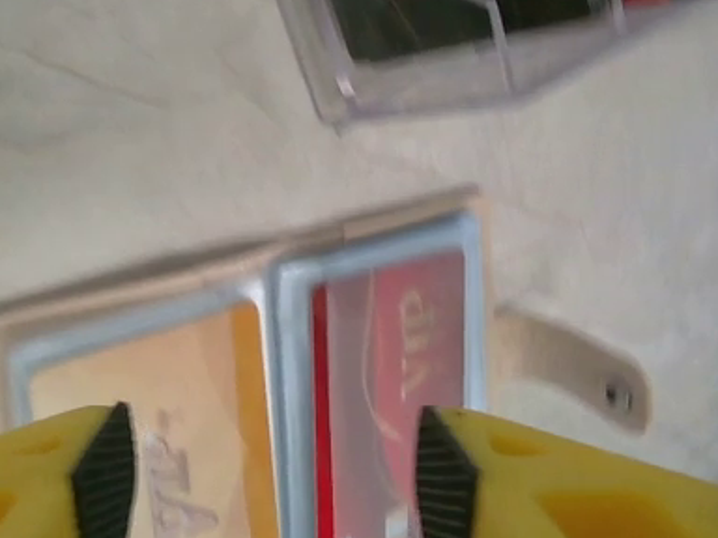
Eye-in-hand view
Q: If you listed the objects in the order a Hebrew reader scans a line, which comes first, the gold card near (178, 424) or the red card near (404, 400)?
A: the red card
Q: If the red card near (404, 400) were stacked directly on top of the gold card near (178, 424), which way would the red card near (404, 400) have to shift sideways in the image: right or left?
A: left
